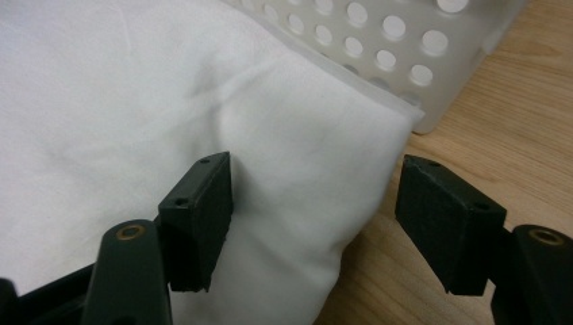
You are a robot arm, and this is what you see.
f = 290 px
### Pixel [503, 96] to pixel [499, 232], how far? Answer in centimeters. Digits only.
11.9

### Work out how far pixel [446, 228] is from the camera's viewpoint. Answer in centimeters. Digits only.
6.9

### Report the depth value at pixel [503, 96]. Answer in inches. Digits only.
5.9

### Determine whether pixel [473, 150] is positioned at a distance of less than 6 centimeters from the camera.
No

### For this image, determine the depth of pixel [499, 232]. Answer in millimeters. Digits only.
63

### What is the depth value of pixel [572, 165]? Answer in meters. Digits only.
0.129

